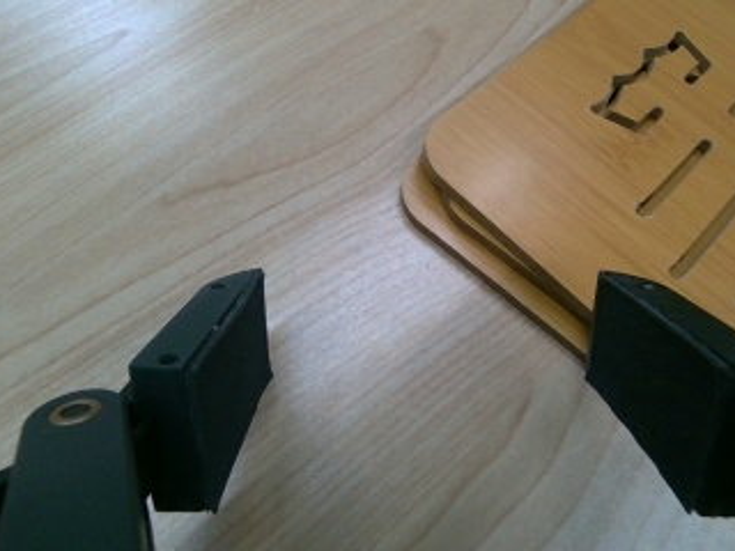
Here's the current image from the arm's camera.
> Straight-line distance, the surface at [44, 361] to the surface at [318, 180] in mm?
~76 millimetres
> Depth estimate for the surface at [246, 503], please. [mm]
The depth is 102 millimetres.
> How far does the camera sit from the surface at [44, 361] in mm?
Looks like 111 millimetres.
> What's the straight distance from the surface at [306, 451] over to the surface at [687, 334] in mm?
75 millimetres or so.
> Which is closer to where the photo was taken from, the surface at [387, 40] or the surface at [318, 180]?
It looks like the surface at [318, 180] is nearer.
> How much is the distance from the surface at [387, 40] to the surface at [246, 503] in mm?
Roughly 133 millimetres.
> What's the camera's distance to the surface at [687, 334] in mm?
About 68 millimetres.
